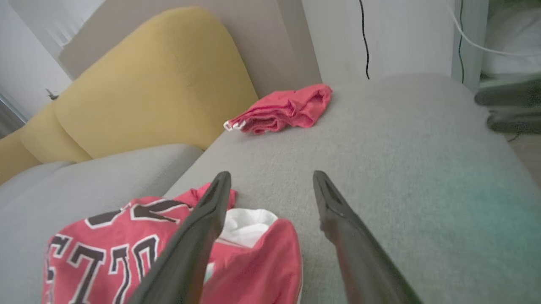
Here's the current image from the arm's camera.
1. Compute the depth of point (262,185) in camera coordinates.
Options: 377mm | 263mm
263mm
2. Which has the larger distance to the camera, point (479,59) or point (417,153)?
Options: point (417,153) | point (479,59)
point (479,59)
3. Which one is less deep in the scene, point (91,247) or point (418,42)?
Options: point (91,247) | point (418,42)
point (91,247)
